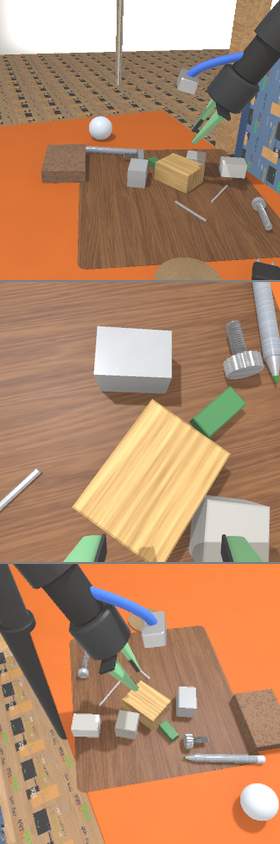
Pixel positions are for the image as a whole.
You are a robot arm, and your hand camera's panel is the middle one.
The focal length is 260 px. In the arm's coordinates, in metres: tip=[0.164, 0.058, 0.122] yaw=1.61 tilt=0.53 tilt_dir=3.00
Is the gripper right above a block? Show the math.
Block: pixel (152, 483)
Spot straight below the gripper: (153, 513)
Gap right in the image ≈ 0.000 m
Gap up in the image ≈ 0.016 m
Image right, in the arm's axes = (cos(yaw), sin(yaw)) = (cos(1.61), sin(1.61)) = (-0.039, 0.999)
Image up, in the arm's axes = (-sin(yaw), cos(yaw)) = (-0.999, -0.039)
Move = gap right * image right + gap up * image up = 0.000 * (-0.039, 0.999) + 0.016 * (-0.999, -0.039) = (-0.016, -0.001) m
Goal = tip + move = (0.164, 0.058) + (-0.016, -0.001) = (0.148, 0.057) m
Distance to move = sqrt((-0.016)^2 + (-0.001)^2) = 0.016 m
Lined up (within 0.02 m)? 0.016 < 0.02, so yes
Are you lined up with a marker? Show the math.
Marker: pixel (266, 312)
Spot straight below the gripper: (153, 513)
Gap right in the image ≈ 0.093 m
Gap up in the image ≈ 0.150 m
Image right, in the arm's axes = (cos(yaw), sin(yaw)) = (cos(1.61), sin(1.61)) = (-0.039, 0.999)
Image up, in the arm's axes = (-sin(yaw), cos(yaw)) = (-0.999, -0.039)
Move = gap right * image right + gap up * image up = 0.093 * (-0.039, 0.999) + 0.150 * (-0.999, -0.039) = (-0.153, 0.087) m
Goal = tip + move = (0.164, 0.058) + (-0.153, 0.087) = (0.011, 0.145) m
Distance to move = sqrt((-0.153)^2 + 0.087^2) = 0.176 m
Lined up (within 0.02 m)? 0.176 >= 0.02, so no
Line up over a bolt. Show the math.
Bolt: pixel (241, 361)
Spot straight below the gripper: (153, 513)
Gap right in the image ≈ 0.063 m
Gap up in the image ≈ 0.101 m
Image right, in the arm's axes = (cos(yaw), sin(yaw)) = (cos(1.61), sin(1.61)) = (-0.039, 0.999)
Image up, in the arm's axes = (-sin(yaw), cos(yaw)) = (-0.999, -0.039)
Move = gap right * image right + gap up * image up = 0.063 * (-0.039, 0.999) + 0.101 * (-0.999, -0.039) = (-0.103, 0.059) m
Goal = tip + move = (0.164, 0.058) + (-0.103, 0.059) = (0.061, 0.117) m
Distance to move = sqrt((-0.103)^2 + 0.059^2) = 0.119 m
Lined up already (within 0.02 m)? 0.119 >= 0.02, so no
